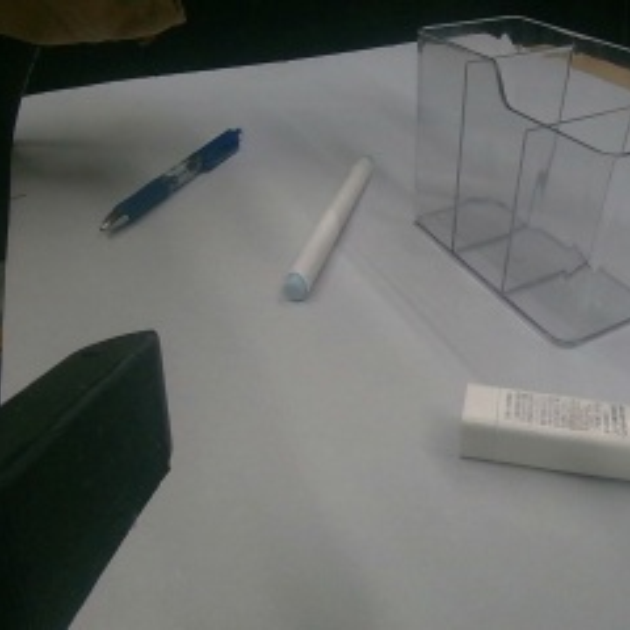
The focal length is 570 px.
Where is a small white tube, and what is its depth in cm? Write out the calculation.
Pixel: (534, 429)
Edges: (590, 472), (600, 402)
Apparent size = √((600 − 590)² + (472 − 402)²) = 71 px
Actual size ≈ 2.3 cm
Depth = focal length × actual size ÷ apparent size = 570 × 2.3 ÷ 71 = 18.5 cm
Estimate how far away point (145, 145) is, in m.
0.42
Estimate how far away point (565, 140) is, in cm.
20.1
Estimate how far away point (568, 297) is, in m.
0.23
